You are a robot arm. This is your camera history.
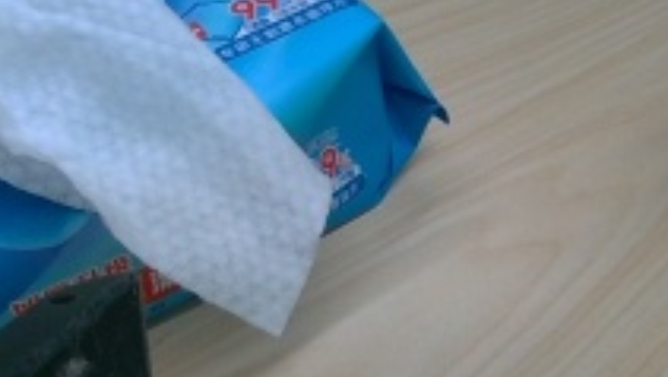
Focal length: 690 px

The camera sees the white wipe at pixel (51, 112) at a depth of 14 cm.
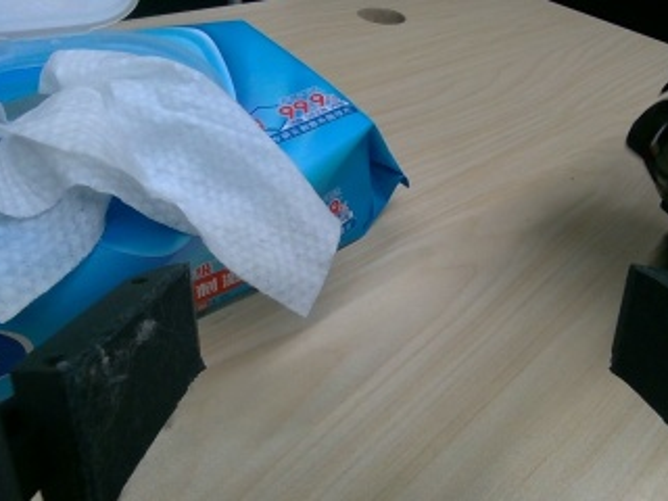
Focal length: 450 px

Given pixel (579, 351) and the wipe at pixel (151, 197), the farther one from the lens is pixel (579, 351).
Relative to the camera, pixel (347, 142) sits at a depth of 18 cm.
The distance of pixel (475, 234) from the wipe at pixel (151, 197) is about 16 cm.
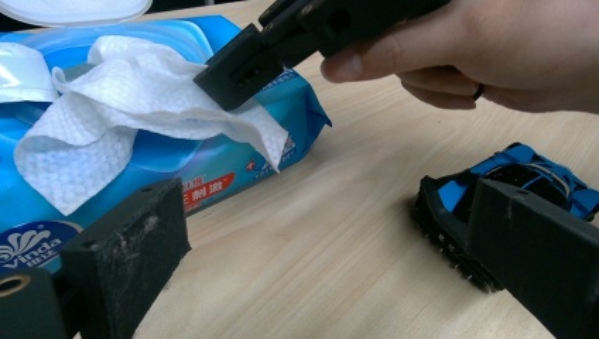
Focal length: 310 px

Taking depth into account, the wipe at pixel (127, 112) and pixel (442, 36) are 13 cm apart.
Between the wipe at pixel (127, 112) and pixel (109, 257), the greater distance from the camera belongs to the wipe at pixel (127, 112).
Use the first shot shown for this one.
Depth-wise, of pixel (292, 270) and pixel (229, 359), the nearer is pixel (292, 270).
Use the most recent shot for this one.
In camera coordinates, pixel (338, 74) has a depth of 13 cm.
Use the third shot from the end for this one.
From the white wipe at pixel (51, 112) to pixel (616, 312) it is 15 cm.
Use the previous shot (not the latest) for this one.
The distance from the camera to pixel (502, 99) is 34 cm.
